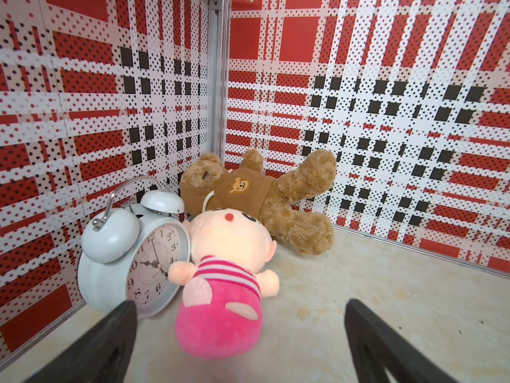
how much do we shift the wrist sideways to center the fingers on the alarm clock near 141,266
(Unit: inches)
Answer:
4.0 inches left.
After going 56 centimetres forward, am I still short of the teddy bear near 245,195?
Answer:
Nope.
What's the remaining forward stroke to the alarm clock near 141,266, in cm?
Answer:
10.5 centimetres.
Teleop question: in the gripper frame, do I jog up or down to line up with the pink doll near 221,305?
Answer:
Down.
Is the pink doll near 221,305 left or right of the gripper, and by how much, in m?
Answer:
0.017 metres left.
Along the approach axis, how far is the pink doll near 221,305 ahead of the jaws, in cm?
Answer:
7.3 centimetres.
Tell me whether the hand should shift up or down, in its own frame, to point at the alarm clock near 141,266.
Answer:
Down.
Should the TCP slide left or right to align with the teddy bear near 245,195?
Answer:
Right.
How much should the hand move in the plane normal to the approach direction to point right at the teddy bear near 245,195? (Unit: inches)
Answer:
0.4 inches right, then 3.8 inches down.
